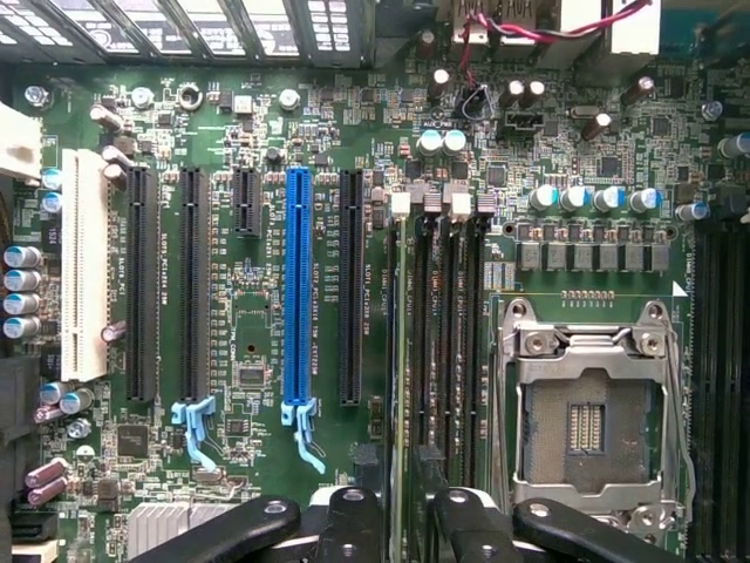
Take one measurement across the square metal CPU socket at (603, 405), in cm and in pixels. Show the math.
True span ~ 6.2 cm
Edges: (517, 407), (667, 404)
Span in the image = sqrt((667 - 517)**2 + (407 - 404)**2) = 150 px
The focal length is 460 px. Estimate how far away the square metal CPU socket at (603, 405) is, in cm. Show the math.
Depth = focal length * true span / span in the image = 460 * 6.2 / 150 = 19.0 cm
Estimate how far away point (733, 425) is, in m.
0.18
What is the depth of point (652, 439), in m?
0.19
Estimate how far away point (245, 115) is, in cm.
18.4
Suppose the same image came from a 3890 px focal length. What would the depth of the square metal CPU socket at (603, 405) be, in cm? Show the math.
Depth = focal length * true span / span in the image = 3890 * 6.2 / 150 = 160.8 cm
